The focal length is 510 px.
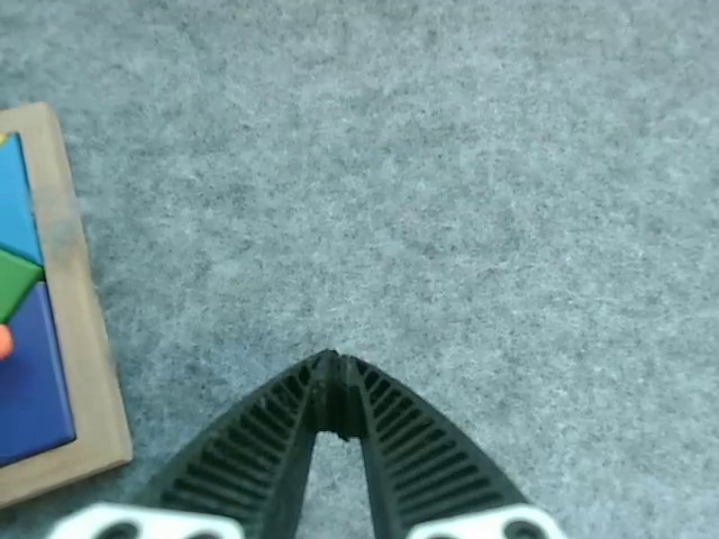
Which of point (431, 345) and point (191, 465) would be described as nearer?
point (191, 465)

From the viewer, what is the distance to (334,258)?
16.4cm

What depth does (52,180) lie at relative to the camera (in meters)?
0.160

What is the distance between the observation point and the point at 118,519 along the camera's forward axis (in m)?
0.070

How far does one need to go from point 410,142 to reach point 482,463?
12.2cm

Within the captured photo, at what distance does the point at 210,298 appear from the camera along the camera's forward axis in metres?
0.157

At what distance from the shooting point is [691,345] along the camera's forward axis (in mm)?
161

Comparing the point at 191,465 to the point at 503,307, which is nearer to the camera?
the point at 191,465

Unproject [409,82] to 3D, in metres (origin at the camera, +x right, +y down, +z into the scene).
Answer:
(0.014, -0.070, 0.188)

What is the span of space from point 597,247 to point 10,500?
0.610 feet

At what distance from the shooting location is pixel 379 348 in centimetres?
15.6

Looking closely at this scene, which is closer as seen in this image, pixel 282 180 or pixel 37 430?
pixel 37 430

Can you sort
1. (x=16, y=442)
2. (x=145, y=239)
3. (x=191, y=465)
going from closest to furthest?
(x=191, y=465), (x=16, y=442), (x=145, y=239)

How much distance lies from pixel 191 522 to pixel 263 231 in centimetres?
10.6

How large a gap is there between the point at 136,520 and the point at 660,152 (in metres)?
0.194

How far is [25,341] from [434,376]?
4.60 inches

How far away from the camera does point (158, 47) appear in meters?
0.187

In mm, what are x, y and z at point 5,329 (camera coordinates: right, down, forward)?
(-99, 16, 136)

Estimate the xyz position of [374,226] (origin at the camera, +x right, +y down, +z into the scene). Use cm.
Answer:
(0.1, -1.5, 16.9)

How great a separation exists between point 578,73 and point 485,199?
67mm

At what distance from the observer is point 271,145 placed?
0.578ft

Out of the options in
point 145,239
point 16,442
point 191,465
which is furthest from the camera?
point 145,239

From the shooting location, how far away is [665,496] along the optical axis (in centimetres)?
14.6
